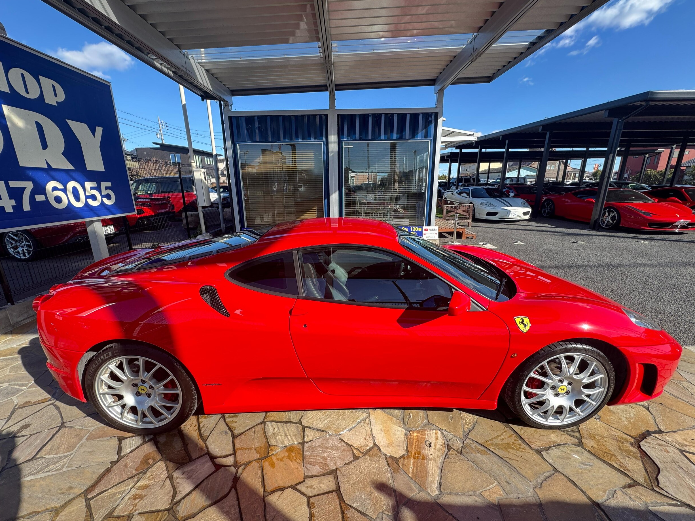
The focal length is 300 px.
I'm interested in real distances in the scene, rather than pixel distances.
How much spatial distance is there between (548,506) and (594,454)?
610mm

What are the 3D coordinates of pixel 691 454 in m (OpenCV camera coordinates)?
(2.18, 1.23, 1.90)

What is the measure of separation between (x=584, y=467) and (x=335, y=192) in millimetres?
6633

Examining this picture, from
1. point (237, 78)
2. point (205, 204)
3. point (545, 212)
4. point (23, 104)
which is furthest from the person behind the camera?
point (545, 212)

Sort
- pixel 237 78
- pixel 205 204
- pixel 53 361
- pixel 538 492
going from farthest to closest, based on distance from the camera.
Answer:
pixel 205 204 > pixel 237 78 > pixel 53 361 > pixel 538 492

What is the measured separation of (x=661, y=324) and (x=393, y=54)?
19.1ft

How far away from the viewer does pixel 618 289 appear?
4652 mm

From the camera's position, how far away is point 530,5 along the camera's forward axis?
3.79 meters

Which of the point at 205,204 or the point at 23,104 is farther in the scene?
the point at 205,204

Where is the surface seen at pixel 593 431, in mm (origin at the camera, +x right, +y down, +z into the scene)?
(1728, 1208, 2100)

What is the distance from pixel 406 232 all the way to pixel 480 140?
18.7 metres

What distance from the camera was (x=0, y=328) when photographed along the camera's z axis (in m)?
3.30

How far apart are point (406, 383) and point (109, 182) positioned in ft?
16.8

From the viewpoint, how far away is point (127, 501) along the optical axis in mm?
1582

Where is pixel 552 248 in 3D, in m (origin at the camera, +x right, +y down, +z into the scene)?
(5.14, -0.28, 7.55)

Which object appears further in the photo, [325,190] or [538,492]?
[325,190]

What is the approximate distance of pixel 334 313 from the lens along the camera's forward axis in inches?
73.7

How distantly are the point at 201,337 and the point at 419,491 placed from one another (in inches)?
62.1

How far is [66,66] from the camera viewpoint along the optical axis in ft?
12.7

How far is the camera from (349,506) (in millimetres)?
1578

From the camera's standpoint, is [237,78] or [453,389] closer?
[453,389]

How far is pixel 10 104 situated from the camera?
326 centimetres

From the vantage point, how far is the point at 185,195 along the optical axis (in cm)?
1037
